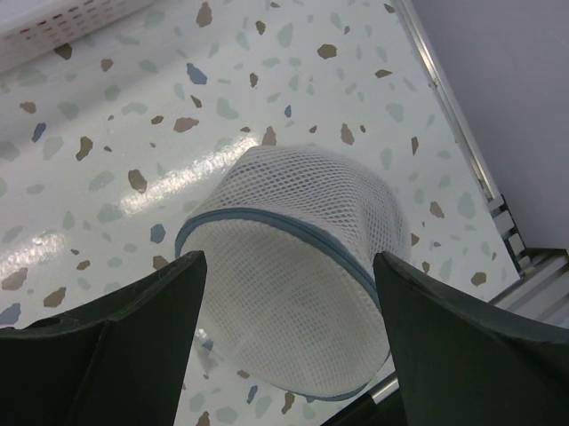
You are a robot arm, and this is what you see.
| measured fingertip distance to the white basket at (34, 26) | 21.6 cm |
